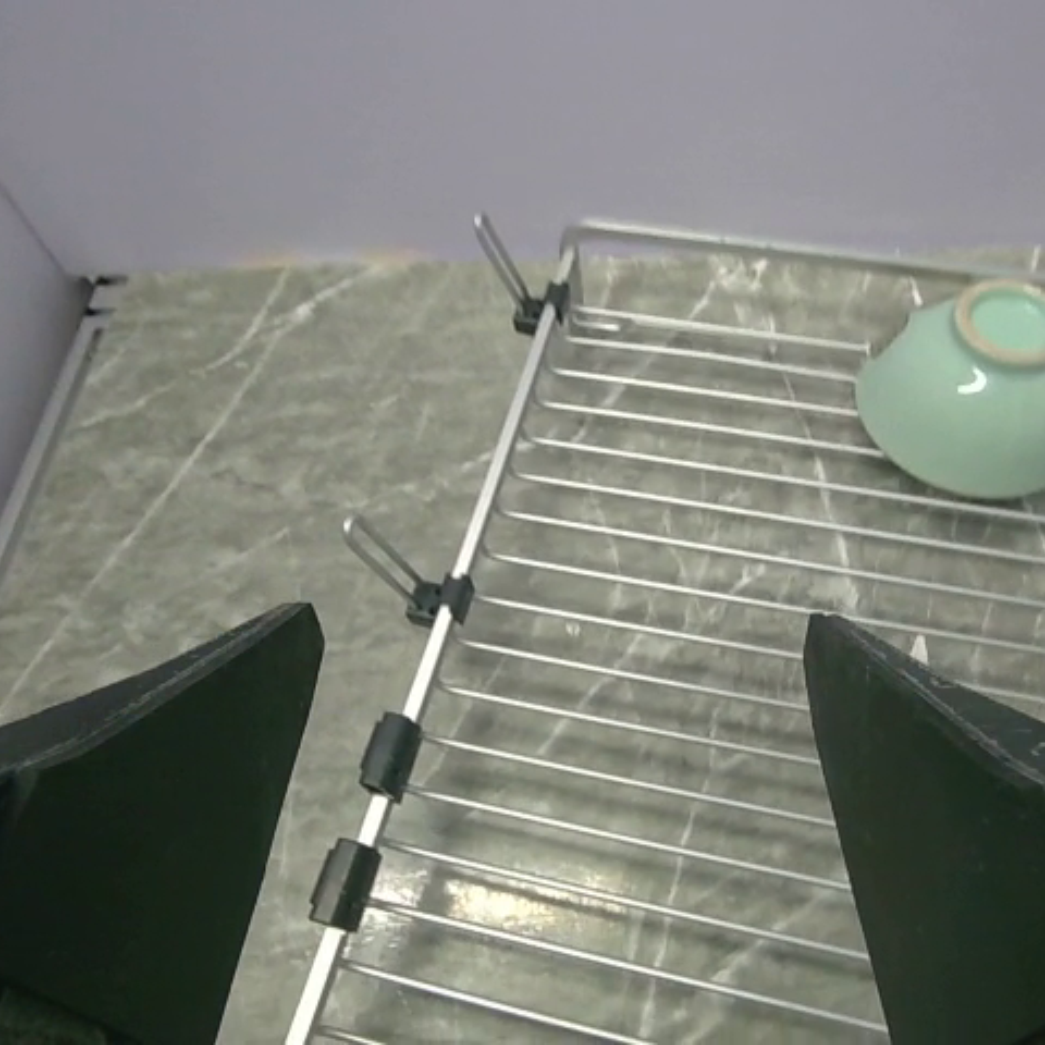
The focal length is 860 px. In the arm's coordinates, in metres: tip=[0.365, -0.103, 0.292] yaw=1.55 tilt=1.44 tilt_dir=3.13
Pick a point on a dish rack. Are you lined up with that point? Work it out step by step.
Dish rack: at (608, 854)
Spot straight below the gripper: (596, 889)
Error right in the picture ~ 0.005 m
Error up in the picture ~ 0.015 m
Picture right, in the arm's axes = (cos(yaw), sin(yaw)) = (cos(1.55), sin(1.55)) = (0.021, 1.000)
Picture up, in the arm's axes = (-sin(yaw), cos(yaw)) = (-1.000, 0.021)
Move = error right * picture right + error up * picture up = 0.005 * (0.021, 1.000) + 0.015 * (-1.000, 0.021) = (-0.015, 0.005) m
New position = tip + move = (0.365, -0.103) + (-0.015, 0.005) = (0.350, -0.098) m
Length of the move = sqrt((-0.015)**2 + 0.005**2) = 0.016 m
Lined up (within 0.02 m)? 0.016 < 0.02, so yes
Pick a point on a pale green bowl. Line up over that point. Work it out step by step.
Pale green bowl: at (980, 401)
Spot straight below the gripper: (596, 889)
Error right in the picture ~ 0.177 m
Error up in the picture ~ 0.196 m
Picture right, in the arm's axes = (cos(yaw), sin(yaw)) = (cos(1.55), sin(1.55)) = (0.021, 1.000)
Picture up, in the arm's axes = (-sin(yaw), cos(yaw)) = (-1.000, 0.021)
Move = error right * picture right + error up * picture up = 0.177 * (0.021, 1.000) + 0.196 * (-1.000, 0.021) = (-0.192, 0.181) m
New position = tip + move = (0.365, -0.103) + (-0.192, 0.181) = (0.173, 0.078) m
Length of the move = sqrt((-0.192)**2 + 0.181**2) = 0.264 m
Lined up before moving (within 0.02 m)? 0.264 >= 0.02, so no
